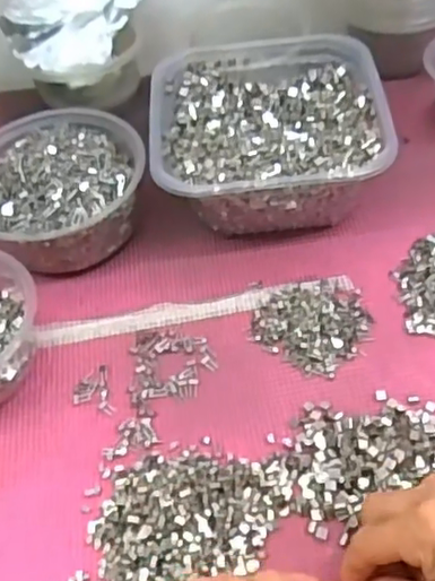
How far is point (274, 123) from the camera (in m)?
0.51
